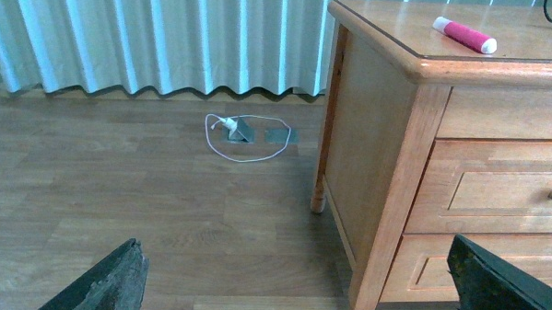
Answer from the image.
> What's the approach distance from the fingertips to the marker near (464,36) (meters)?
about 0.356 m
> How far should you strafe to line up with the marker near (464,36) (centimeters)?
22.5 cm right
